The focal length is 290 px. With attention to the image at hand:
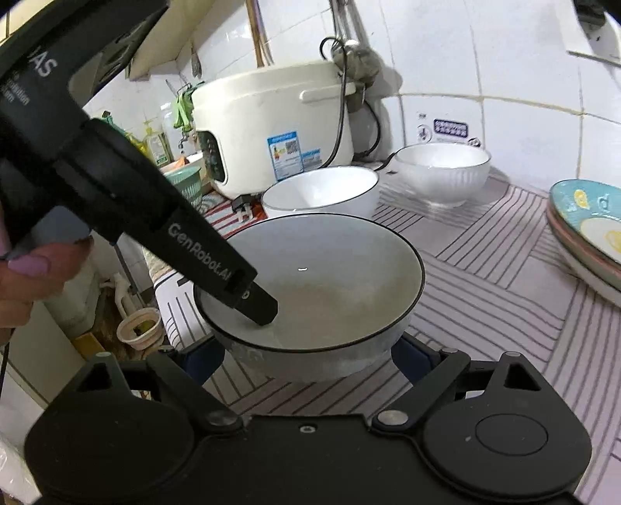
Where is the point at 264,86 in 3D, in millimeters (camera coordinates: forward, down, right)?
(322, -236, -56)

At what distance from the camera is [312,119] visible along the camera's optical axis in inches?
14.65

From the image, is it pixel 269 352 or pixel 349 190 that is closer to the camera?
pixel 269 352

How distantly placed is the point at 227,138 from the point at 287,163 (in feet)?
0.301

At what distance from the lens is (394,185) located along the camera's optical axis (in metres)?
0.376

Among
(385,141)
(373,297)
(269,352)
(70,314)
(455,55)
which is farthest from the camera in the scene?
(70,314)

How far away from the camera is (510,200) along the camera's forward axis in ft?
0.930

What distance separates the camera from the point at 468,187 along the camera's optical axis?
0.261 m

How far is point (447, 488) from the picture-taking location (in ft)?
0.113

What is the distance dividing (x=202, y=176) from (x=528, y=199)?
559 millimetres

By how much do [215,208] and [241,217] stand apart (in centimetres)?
9.4

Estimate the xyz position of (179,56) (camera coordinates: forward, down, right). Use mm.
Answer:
(1039, -1037, -630)

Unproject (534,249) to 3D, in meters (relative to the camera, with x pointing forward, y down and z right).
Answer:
(0.205, -0.015, 0.211)

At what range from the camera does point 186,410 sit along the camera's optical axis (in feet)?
0.189

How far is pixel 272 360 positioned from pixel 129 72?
1625 mm

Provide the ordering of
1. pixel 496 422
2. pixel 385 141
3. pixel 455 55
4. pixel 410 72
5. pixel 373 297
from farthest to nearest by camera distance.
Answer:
pixel 385 141, pixel 410 72, pixel 455 55, pixel 373 297, pixel 496 422

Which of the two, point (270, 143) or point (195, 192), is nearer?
point (270, 143)

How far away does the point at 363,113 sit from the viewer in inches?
18.37

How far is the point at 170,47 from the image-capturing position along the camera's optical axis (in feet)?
2.970

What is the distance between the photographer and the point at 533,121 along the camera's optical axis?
247 millimetres

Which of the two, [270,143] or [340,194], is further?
[270,143]

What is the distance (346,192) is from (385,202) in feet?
0.208

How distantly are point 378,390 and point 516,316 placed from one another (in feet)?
0.366
